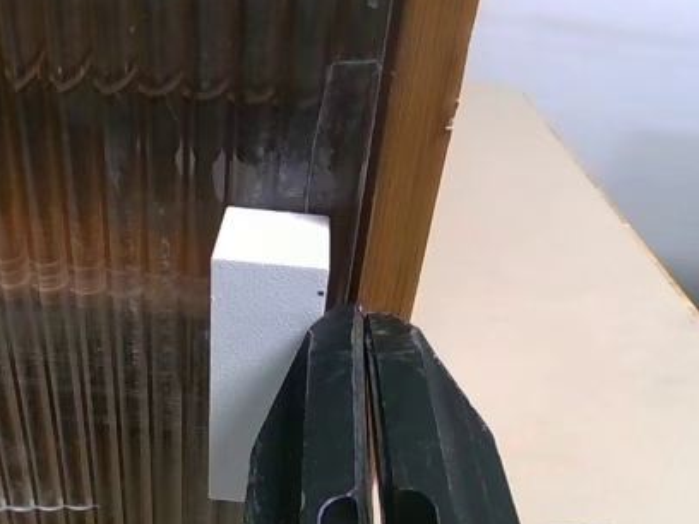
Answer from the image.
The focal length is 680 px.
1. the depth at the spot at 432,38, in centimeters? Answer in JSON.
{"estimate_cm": 10.5}
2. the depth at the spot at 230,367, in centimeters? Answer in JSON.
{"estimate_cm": 10.5}
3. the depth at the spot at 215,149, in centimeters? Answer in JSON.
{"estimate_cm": 11.4}
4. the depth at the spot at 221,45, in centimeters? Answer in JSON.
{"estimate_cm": 10.6}
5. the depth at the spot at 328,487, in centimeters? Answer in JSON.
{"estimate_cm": 6.9}
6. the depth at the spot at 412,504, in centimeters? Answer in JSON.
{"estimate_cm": 6.9}
